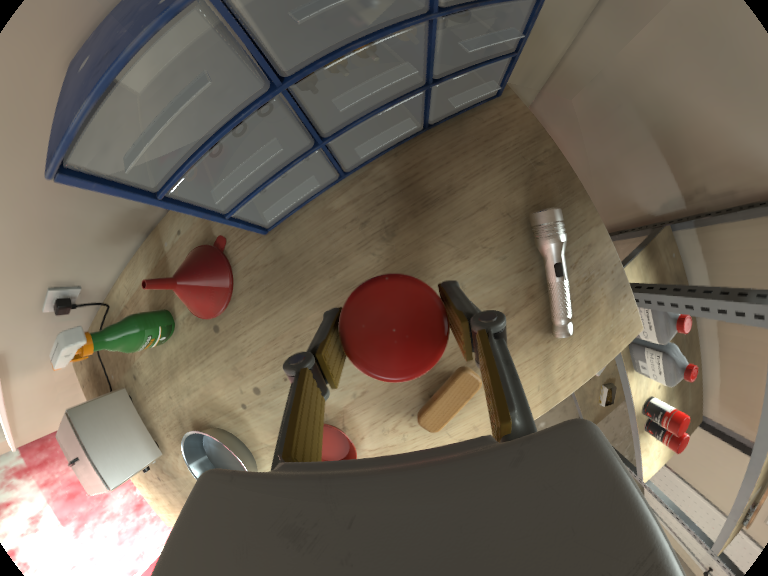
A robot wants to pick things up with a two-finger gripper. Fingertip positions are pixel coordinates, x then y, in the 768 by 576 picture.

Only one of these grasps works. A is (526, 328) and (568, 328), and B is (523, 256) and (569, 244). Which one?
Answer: B

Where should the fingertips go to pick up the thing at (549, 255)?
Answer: [[528, 273], [571, 273]]

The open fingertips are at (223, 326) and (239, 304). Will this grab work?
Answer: No

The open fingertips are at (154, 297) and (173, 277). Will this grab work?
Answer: Yes

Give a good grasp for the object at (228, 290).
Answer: [[164, 305], [167, 262]]

